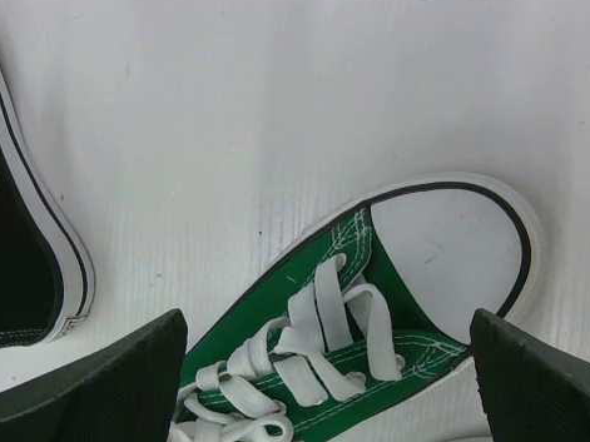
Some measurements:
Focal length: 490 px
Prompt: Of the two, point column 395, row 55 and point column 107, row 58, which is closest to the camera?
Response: point column 395, row 55

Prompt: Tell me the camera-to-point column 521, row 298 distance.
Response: 18.5 cm

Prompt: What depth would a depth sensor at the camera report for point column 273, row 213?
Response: 26.2 cm

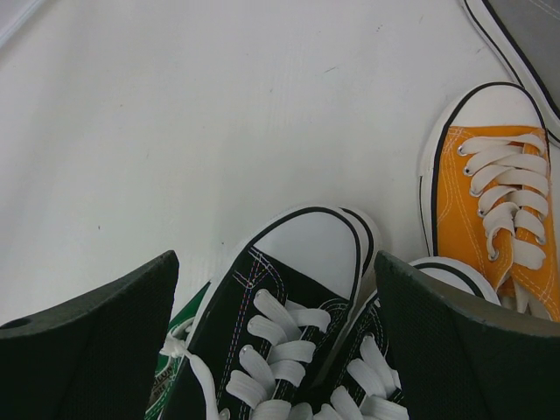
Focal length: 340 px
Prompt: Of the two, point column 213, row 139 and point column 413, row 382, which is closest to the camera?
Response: point column 413, row 382

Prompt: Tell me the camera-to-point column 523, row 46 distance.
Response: 27.7 cm

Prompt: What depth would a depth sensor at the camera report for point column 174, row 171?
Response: 34.4 cm

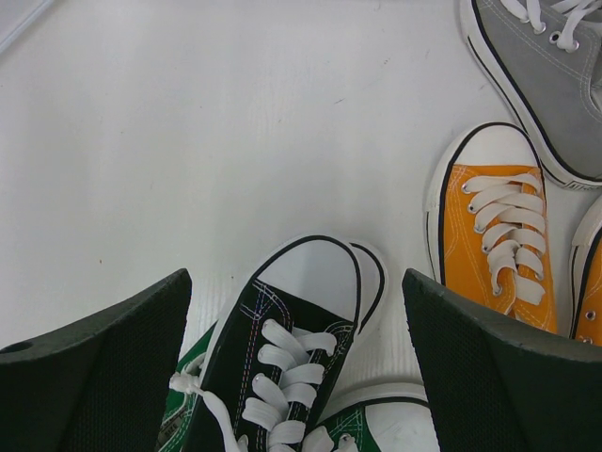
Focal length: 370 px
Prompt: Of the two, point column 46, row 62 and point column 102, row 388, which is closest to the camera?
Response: point column 102, row 388

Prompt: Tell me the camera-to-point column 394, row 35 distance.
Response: 37.5 cm

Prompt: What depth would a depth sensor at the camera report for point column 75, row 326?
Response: 9.1 cm

